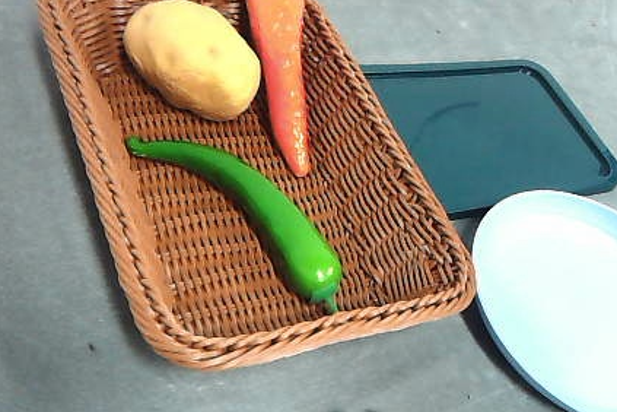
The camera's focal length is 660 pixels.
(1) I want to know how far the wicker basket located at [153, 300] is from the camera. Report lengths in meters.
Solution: 0.311 meters
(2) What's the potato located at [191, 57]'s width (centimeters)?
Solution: 6.3 centimeters
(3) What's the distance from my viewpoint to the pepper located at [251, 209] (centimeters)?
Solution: 40.0 centimeters
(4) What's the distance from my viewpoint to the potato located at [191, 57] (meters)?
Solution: 0.413 meters
